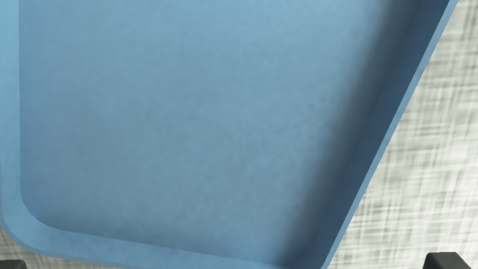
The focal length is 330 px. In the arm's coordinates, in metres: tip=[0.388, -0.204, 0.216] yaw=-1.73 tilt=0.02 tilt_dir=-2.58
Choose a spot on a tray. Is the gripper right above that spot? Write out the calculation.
Tray: at (203, 96)
Spot straight below the gripper: (218, 97)
Error right in the picture: about -0.010 m
Error up in the picture: about 0.000 m
Picture right, in the arm's axes = (cos(yaw), sin(yaw)) = (cos(-1.73), sin(-1.73)) = (-0.159, -0.987)
Picture up, in the arm's axes = (-sin(yaw), cos(yaw)) = (0.987, -0.159)
Move = error right * picture right + error up * picture up = -0.010 * (-0.159, -0.987) + 0.000 * (0.987, -0.159) = (0.002, 0.010) m
New position = tip + move = (0.388, -0.204) + (0.002, 0.010) = (0.390, -0.194) m
Length of the move = sqrt(0.002^2 + 0.010^2) = 0.010 m
Lined up (within 0.02 m)? 0.010 < 0.02, so yes
